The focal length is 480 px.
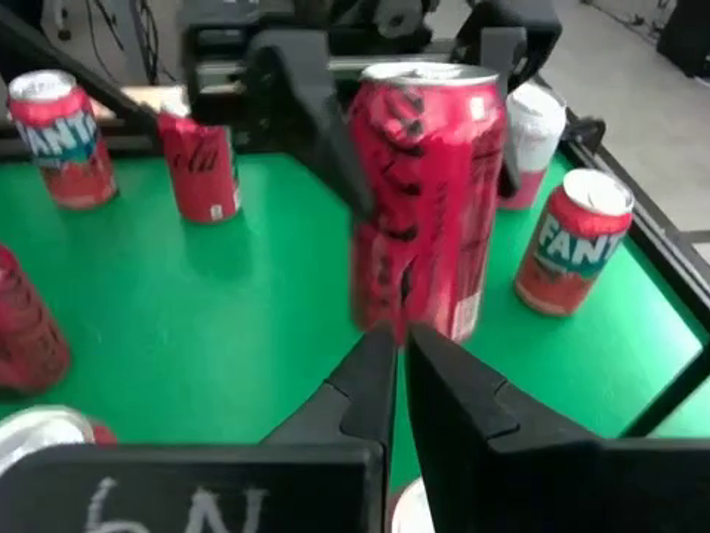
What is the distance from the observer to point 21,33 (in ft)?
1.814

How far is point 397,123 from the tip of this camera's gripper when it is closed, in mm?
93

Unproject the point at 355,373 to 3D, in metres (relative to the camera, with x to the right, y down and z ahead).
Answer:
(0.000, 0.017, 0.077)

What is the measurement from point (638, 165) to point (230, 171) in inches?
86.22

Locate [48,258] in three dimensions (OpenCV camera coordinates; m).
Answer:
(-0.293, -0.008, 0.459)

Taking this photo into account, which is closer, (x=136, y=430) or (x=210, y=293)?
(x=136, y=430)

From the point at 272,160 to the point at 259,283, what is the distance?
0.204m

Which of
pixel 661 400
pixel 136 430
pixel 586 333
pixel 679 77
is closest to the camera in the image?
pixel 661 400

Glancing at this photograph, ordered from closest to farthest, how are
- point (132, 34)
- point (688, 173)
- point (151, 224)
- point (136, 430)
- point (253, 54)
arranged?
point (253, 54), point (136, 430), point (151, 224), point (132, 34), point (688, 173)

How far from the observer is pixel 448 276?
0.198m

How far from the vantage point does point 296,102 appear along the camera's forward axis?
191 millimetres

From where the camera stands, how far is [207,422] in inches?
13.90

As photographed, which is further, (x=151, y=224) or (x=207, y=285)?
(x=151, y=224)

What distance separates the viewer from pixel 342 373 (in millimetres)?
77

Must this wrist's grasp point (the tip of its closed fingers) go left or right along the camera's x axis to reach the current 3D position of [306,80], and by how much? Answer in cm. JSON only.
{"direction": "left", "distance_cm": 3.2}

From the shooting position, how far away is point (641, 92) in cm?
263.7

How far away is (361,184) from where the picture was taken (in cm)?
18.5

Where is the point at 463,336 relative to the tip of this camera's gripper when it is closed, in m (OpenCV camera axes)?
(0.037, 0.015, 0.111)

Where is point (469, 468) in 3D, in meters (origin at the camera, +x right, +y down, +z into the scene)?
(0.015, 0.026, 0.063)

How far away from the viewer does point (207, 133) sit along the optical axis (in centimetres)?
42.3

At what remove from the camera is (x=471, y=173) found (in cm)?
17.9

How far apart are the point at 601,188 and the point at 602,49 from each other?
331.0 cm

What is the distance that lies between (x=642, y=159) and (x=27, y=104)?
237.4cm

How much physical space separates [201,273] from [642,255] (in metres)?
0.454

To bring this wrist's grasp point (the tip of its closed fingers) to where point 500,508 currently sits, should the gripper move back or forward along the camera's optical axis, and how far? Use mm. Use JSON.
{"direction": "back", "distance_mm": 56}

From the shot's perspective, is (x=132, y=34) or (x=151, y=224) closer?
(x=151, y=224)

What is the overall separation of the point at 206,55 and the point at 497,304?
0.338 metres
